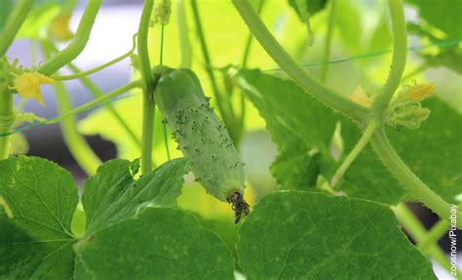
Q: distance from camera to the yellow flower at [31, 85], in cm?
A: 73.1 centimeters
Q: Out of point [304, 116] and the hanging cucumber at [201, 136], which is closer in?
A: The hanging cucumber at [201, 136]
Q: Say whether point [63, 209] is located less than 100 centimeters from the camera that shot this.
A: Yes
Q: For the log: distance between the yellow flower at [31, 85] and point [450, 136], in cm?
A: 35.7 centimeters
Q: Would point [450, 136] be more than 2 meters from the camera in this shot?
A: No
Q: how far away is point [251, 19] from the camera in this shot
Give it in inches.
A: 29.0 inches
